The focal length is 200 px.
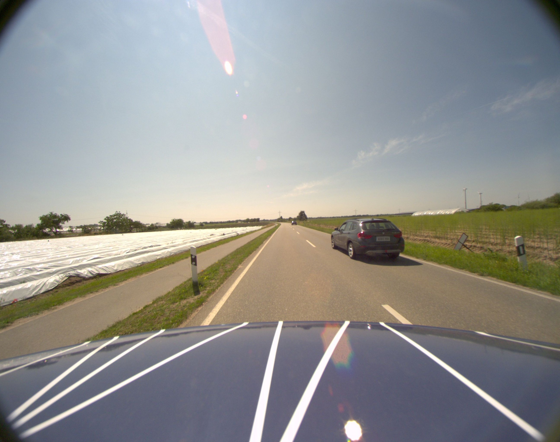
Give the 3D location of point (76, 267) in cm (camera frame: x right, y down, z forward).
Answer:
(-1026, 221, 985)

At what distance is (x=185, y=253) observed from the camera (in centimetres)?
1607

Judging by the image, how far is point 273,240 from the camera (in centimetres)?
1678

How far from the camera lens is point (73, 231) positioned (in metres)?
60.6

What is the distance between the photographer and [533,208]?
229 ft

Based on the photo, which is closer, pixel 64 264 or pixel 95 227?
pixel 64 264

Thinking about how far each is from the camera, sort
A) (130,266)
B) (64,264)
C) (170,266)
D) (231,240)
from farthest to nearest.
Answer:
(231,240), (64,264), (130,266), (170,266)

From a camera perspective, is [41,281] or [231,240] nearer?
[41,281]

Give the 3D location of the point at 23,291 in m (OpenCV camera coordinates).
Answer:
(-8.54, 2.24, 6.50)

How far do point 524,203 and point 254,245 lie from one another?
108 meters

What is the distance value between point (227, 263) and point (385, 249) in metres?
6.05

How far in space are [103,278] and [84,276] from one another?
0.72m

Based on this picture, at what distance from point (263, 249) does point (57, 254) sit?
20096mm

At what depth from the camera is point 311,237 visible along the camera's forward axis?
1828cm

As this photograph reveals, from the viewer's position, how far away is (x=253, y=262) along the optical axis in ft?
26.2

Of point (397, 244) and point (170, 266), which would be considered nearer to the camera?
point (397, 244)

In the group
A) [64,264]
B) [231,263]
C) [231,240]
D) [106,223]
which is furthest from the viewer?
[106,223]

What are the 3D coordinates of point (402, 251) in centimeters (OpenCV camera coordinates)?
(304, 71, 493)

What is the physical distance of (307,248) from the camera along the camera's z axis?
37.6 feet

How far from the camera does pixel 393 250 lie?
16.3 feet

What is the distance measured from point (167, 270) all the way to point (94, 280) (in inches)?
114

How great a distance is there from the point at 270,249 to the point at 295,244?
2.51 metres

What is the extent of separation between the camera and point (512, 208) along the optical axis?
7647cm
